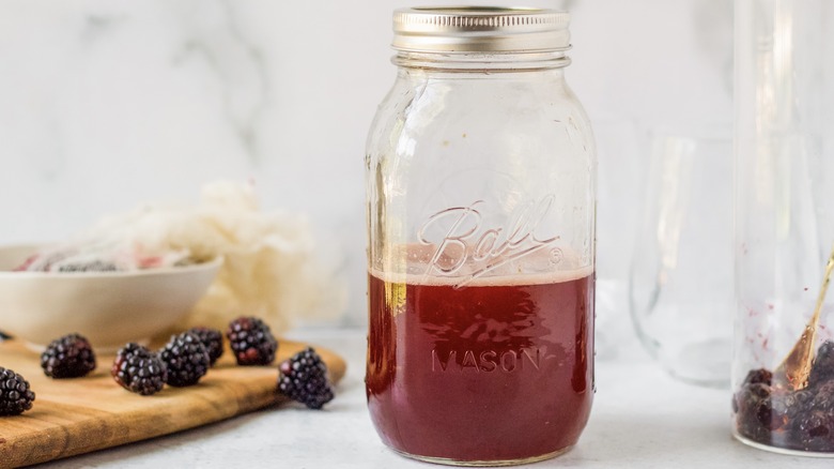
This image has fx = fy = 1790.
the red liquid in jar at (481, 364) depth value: 0.87 m
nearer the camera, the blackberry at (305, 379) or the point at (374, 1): The blackberry at (305, 379)
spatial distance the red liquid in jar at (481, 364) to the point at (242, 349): 0.21 m
